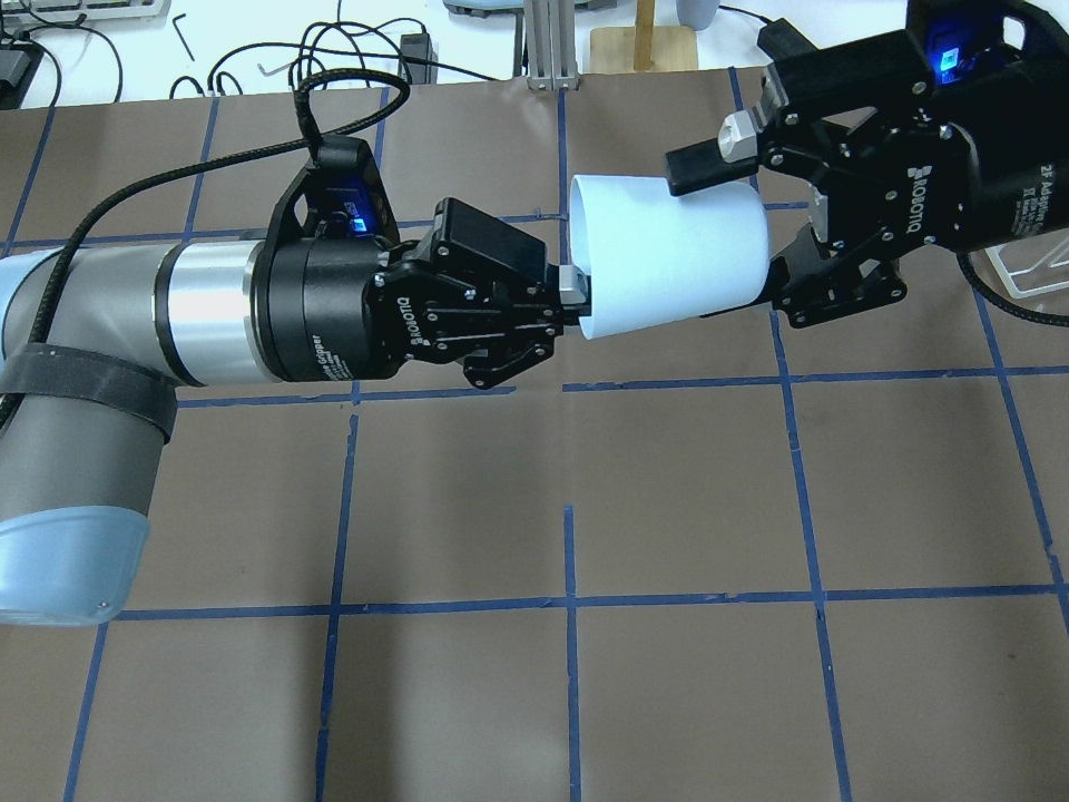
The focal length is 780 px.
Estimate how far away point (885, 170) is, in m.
0.330
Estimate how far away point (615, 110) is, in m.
1.047
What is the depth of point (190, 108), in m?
1.093
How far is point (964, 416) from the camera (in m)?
0.843
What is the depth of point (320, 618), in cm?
79.5
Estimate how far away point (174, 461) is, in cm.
87.0
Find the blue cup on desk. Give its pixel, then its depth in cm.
(695, 15), 118.1 cm
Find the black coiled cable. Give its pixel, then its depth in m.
(324, 38), 1.229 m
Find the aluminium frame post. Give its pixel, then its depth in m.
(551, 25), 0.970 m
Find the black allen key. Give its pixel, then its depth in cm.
(178, 31), 128.2 cm
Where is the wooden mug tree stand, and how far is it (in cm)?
(646, 46), 116.1 cm
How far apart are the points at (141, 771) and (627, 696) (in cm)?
46.8
